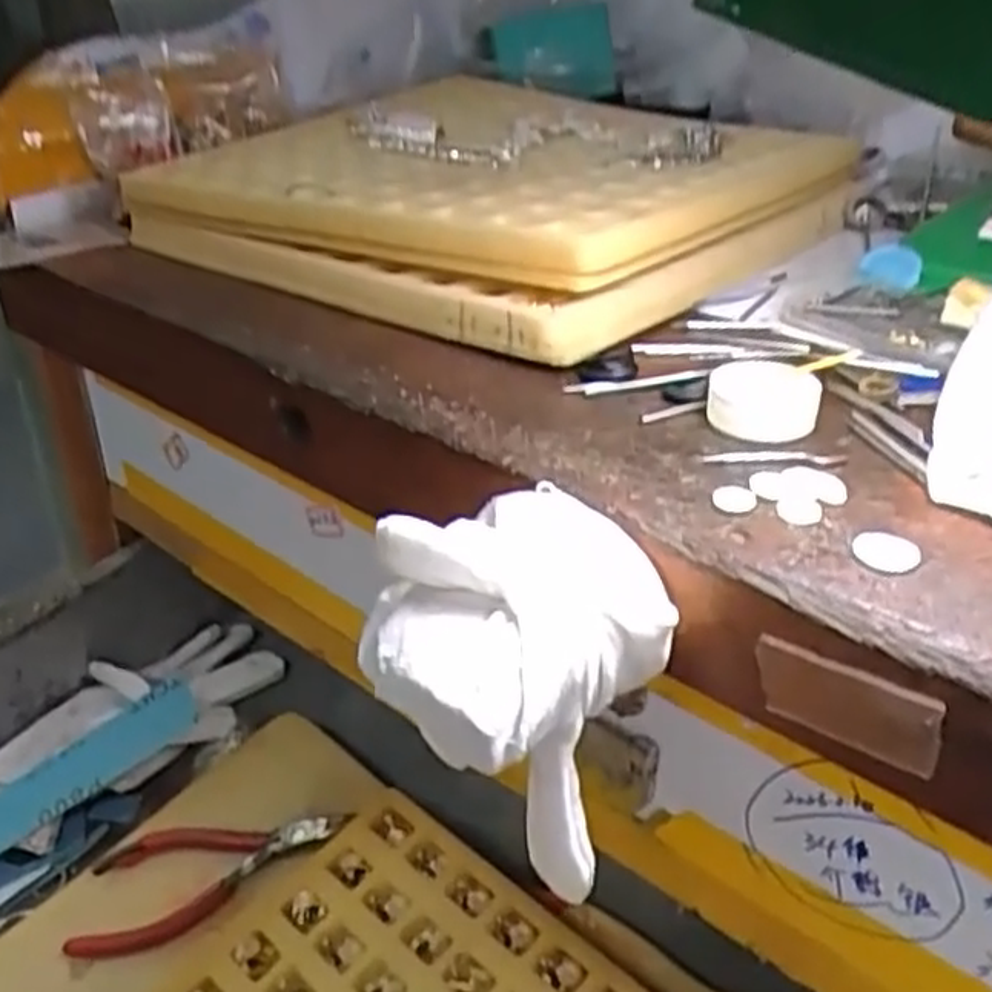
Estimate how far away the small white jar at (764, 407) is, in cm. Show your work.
Edge pixels: (706, 400), (821, 400)
Real size parallel to the image plane ≈ 3.4 cm
Size in pixels = 821 − 706 = 115 px
Focal length ≈ 1010 px
Distance = focal length × real size ÷ size in pixels = 1010 × 3.4 ÷ 115 = 29.9 cm
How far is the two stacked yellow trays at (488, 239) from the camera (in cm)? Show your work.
Edge pixels: (137, 169), (765, 267)
Real size parallel to the image plane ≈ 29.4 cm
Size in pixels = √((765 − 137)² + (267 − 169)²) = 636 px
Distance = focal length × real size ÷ size in pixels = 1010 × 29.4 ÷ 636 = 46.7 cm
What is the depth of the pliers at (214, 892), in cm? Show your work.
Edge pixels: (79, 958), (319, 815)
Real size parallel to the image plane ≈ 12.6 cm
Size in pixels = √((319 − 79)² + (958 − 815)²) = 279 px
Distance = focal length × real size ÷ size in pixels = 1010 × 12.6 ÷ 279 = 45.6 cm
